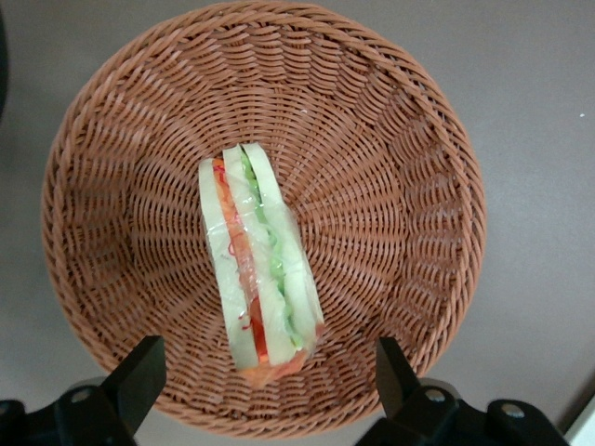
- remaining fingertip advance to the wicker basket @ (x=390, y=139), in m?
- 0.115 m
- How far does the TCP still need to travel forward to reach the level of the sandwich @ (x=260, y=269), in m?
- 0.033 m
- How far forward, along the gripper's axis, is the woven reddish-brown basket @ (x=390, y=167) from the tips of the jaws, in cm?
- 12.0 cm
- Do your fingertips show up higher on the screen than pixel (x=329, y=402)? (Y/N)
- Y
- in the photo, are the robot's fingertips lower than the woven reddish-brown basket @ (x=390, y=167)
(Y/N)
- Y
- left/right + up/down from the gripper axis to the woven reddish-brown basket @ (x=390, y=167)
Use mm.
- 81 mm to the right, then 79 mm up
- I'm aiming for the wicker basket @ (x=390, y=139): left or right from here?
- Right
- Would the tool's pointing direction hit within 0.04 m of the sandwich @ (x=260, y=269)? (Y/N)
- Y
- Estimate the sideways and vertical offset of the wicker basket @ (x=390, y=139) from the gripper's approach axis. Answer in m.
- 0.079 m to the right, then 0.099 m up
